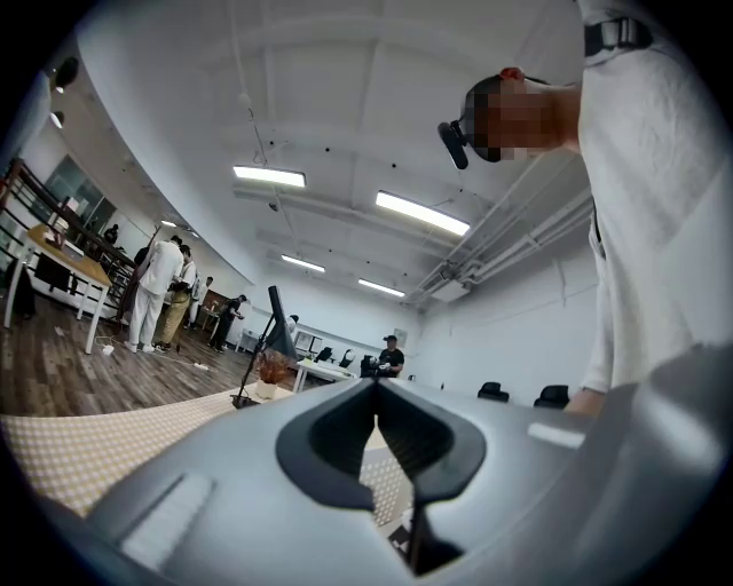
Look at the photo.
Measured from the camera, the spot at (353, 246) is 4.1 m away.
The estimated depth of the spot at (365, 171) from the camera is 2.4 m.
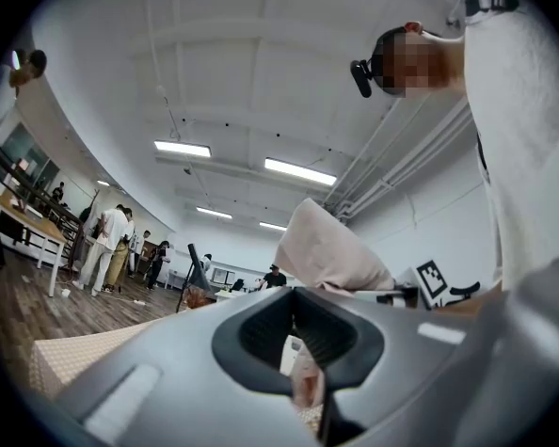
Measured from the camera, the spot at (393, 183) is 1.8 m away.
The estimated depth of the spot at (255, 89) from the camera is 1.7 m.
